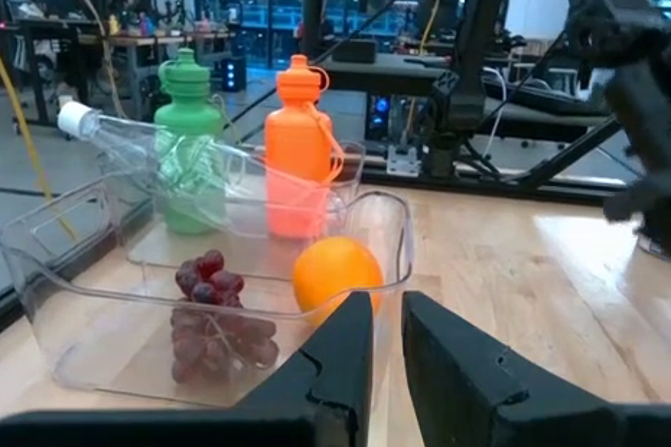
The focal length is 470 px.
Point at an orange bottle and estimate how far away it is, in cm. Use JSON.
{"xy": [303, 149], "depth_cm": 49.7}
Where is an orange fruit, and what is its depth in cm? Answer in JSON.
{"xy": [335, 266], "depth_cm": 35.1}
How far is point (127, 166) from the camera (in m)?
0.456
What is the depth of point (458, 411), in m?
0.070
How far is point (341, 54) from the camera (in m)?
1.190
